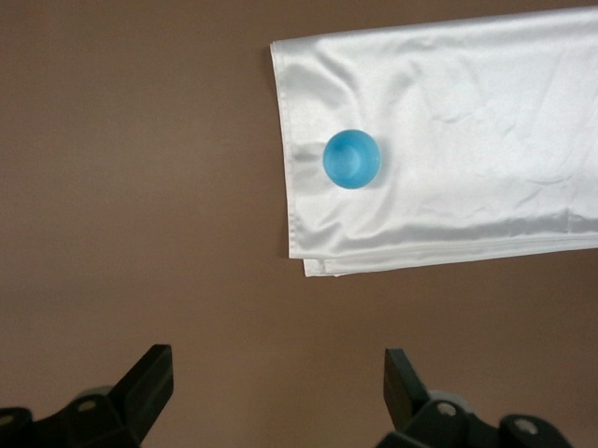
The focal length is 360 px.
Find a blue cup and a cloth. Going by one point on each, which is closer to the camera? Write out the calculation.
Blue cup: pixel (351, 153), depth ≈ 45.3 cm
Cloth: pixel (478, 107), depth ≈ 53.1 cm
Depths: 45.3 < 53.1
Closer to the camera: blue cup
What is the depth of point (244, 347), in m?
0.589
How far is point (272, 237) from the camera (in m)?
0.560
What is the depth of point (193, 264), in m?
0.566
